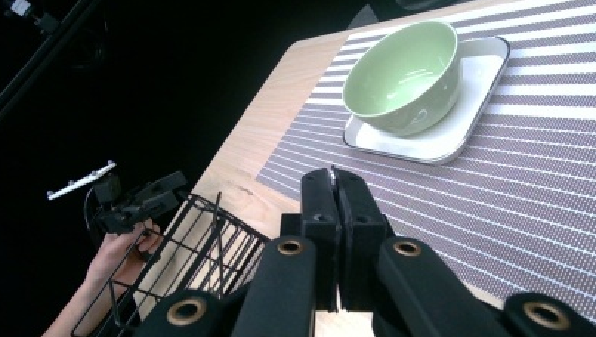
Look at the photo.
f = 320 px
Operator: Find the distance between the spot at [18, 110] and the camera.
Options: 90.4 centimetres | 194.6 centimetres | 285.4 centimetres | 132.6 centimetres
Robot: 90.4 centimetres
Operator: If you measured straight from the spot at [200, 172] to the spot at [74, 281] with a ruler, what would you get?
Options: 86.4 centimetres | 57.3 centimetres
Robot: 57.3 centimetres
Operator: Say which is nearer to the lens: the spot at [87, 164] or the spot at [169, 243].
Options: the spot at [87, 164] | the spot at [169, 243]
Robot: the spot at [169, 243]
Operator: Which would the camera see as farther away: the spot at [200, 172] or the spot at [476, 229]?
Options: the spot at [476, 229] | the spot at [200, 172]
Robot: the spot at [200, 172]
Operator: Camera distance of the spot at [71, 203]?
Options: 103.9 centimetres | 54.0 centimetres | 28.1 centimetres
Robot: 103.9 centimetres
